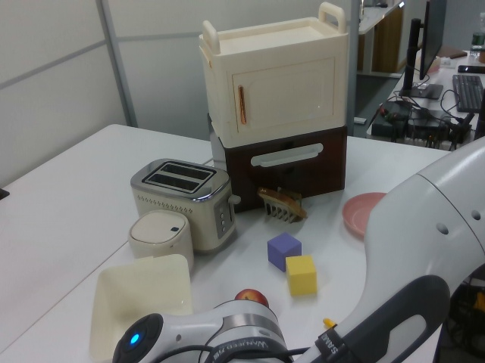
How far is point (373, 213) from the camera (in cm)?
46.7
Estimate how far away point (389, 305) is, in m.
0.39
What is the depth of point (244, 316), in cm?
48.3
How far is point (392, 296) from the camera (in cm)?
39.6
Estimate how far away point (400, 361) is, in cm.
40.5
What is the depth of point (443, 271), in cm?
41.0
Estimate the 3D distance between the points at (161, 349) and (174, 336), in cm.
1.8
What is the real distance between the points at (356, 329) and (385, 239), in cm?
9.0
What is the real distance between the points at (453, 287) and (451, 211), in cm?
7.0
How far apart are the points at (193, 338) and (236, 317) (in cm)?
4.8
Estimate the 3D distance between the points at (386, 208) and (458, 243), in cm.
7.1
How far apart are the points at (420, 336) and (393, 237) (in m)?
0.09
